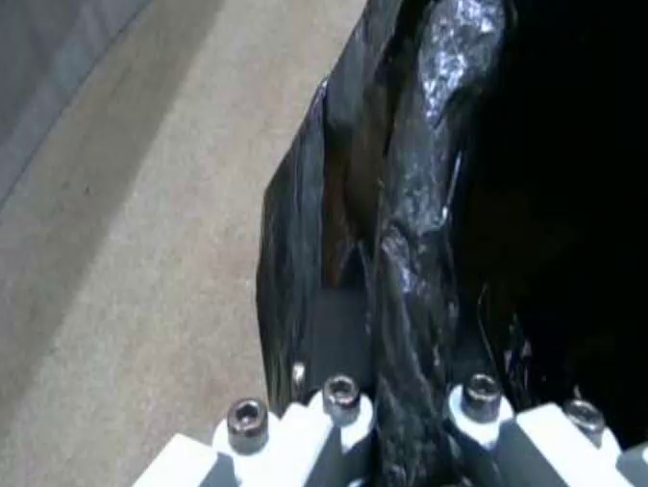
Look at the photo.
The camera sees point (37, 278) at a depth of 50.7 centimeters.
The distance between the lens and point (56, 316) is 48.5 centimeters.
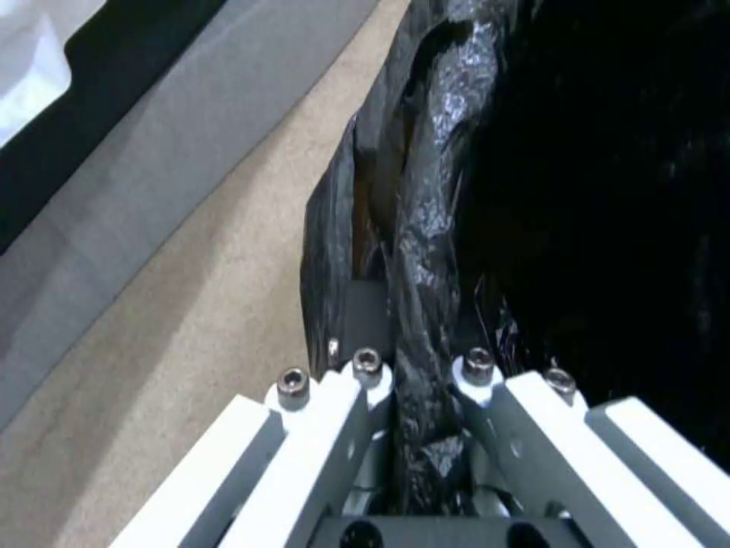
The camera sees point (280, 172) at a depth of 63.8 centimeters.
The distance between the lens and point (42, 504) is 41.9 centimeters.
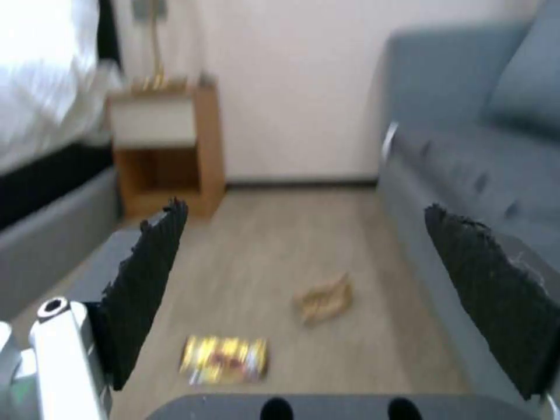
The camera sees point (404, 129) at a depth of 105.7 centimeters.
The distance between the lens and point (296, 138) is 146.9 centimeters.
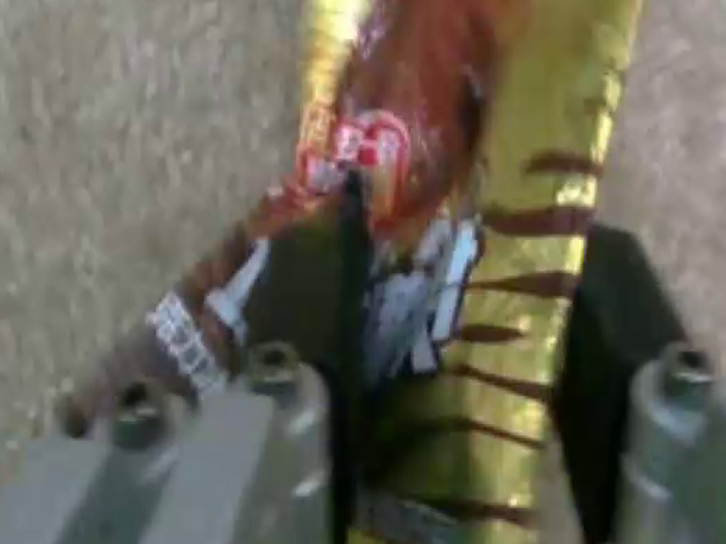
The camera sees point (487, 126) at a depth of 11.4 centimeters.
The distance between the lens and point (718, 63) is 14.3 centimeters.
